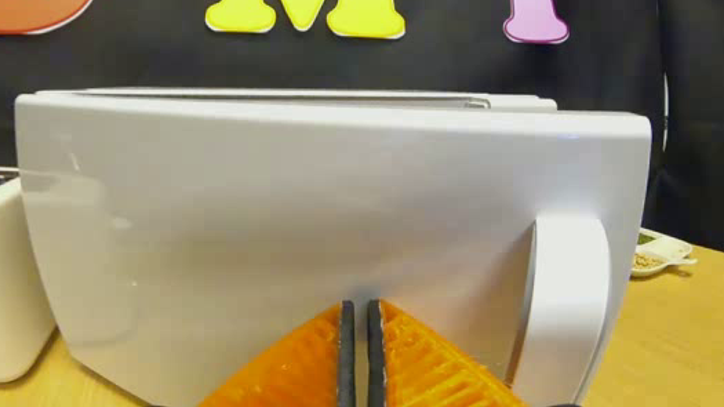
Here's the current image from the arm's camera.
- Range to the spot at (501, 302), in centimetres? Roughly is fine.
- 16 cm
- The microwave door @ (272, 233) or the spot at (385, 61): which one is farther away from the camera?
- The spot at (385, 61)
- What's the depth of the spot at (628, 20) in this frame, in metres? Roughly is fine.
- 0.90 m
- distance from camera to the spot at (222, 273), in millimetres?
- 179 mm
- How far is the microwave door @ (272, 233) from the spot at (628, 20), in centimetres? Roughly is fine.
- 116 cm
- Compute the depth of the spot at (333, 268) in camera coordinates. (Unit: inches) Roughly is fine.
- 7 in
